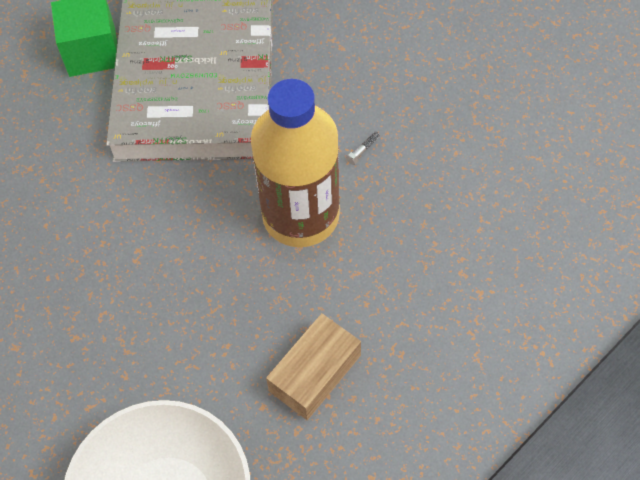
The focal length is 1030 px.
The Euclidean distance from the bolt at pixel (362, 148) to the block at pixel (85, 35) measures 24 centimetres.
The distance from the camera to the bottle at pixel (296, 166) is 68 centimetres.
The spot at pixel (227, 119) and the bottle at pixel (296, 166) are 14 centimetres apart.
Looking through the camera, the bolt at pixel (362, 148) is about 81 centimetres away.
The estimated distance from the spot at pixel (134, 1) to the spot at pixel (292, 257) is 27 centimetres.
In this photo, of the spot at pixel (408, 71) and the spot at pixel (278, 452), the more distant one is the spot at pixel (408, 71).
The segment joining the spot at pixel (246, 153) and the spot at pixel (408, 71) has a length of 15 centimetres.
